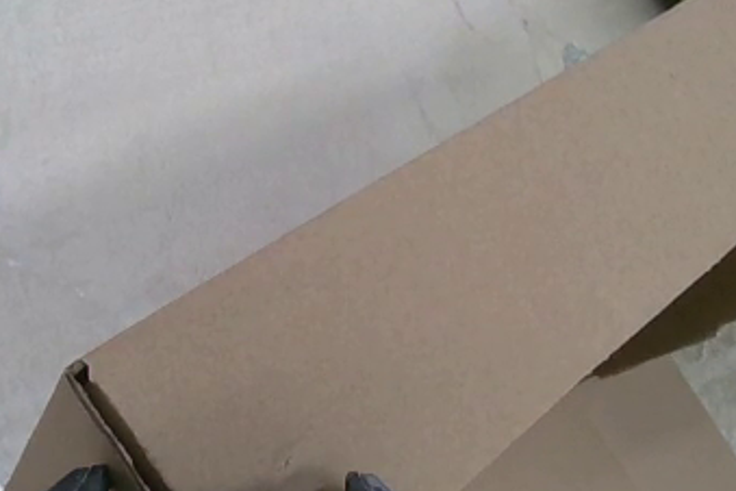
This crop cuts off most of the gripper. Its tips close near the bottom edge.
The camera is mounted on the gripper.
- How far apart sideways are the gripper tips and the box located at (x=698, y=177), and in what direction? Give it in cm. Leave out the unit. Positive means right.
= 11.6
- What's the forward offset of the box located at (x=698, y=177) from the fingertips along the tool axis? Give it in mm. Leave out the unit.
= 91
